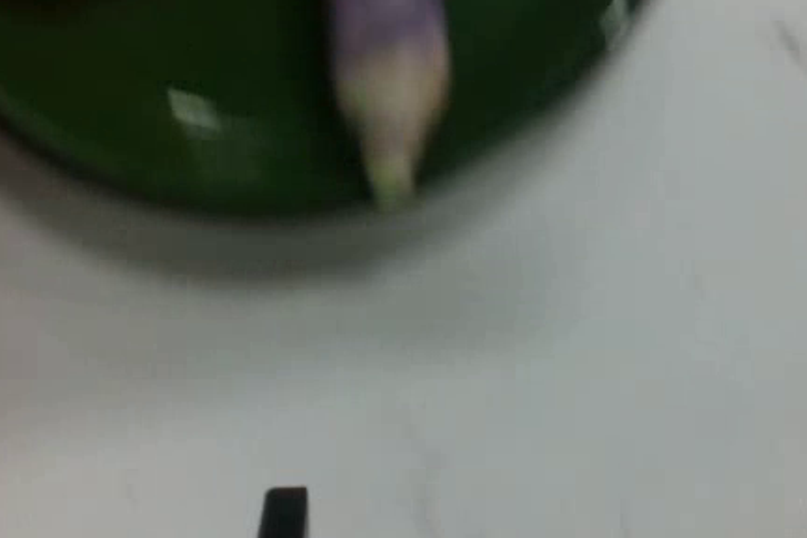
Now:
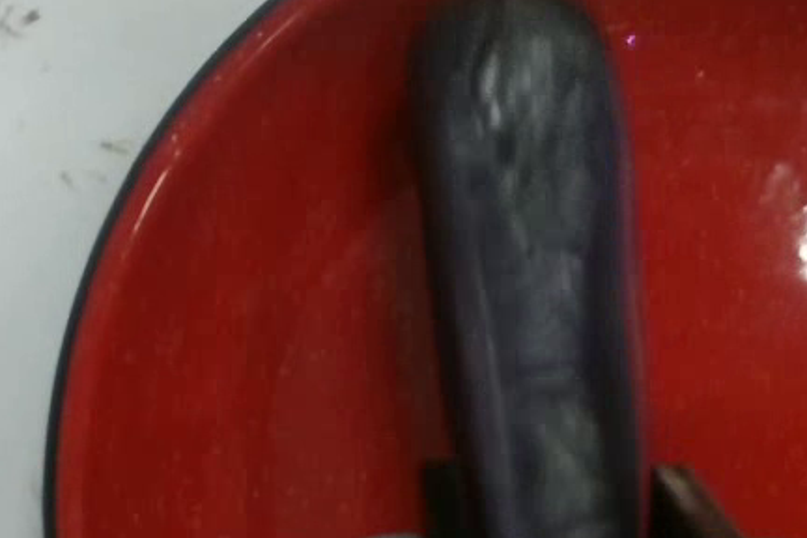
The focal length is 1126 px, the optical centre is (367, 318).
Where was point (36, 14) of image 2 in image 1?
out of view
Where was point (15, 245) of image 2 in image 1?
out of view
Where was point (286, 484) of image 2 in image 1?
out of view
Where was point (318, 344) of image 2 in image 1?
out of view
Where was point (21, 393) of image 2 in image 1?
out of view
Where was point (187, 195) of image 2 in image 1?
out of view
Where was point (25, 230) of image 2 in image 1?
out of view
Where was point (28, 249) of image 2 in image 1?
out of view
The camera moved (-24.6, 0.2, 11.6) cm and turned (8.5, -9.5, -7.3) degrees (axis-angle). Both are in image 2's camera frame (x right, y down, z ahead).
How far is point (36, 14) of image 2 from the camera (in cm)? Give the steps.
Same point in image 1: out of view, so can't triangulate
Estimated depth ≈ 27.7 cm
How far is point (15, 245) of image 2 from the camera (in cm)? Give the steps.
Same point in image 1: out of view, so can't triangulate
Estimated depth ≈ 26.7 cm
